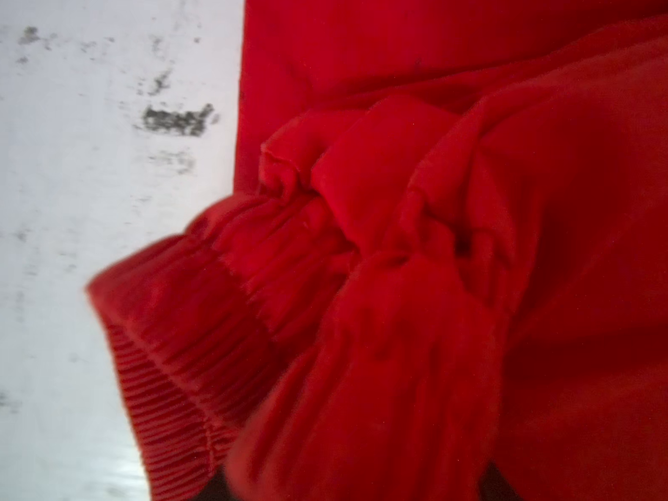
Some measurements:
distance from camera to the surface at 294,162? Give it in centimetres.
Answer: The distance from the camera to the surface at 294,162 is 8.8 centimetres.
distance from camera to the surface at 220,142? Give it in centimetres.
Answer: The depth of the surface at 220,142 is 10.6 centimetres.
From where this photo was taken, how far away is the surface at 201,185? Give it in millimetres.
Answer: The distance from the camera to the surface at 201,185 is 106 millimetres.
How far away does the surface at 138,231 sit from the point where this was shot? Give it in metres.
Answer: The surface at 138,231 sits 0.109 metres from the camera.
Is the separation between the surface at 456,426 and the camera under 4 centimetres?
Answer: nope
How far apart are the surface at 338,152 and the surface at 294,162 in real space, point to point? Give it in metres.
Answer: In the real scene, the surface at 338,152 and the surface at 294,162 are separated by 0.014 metres, point to point.
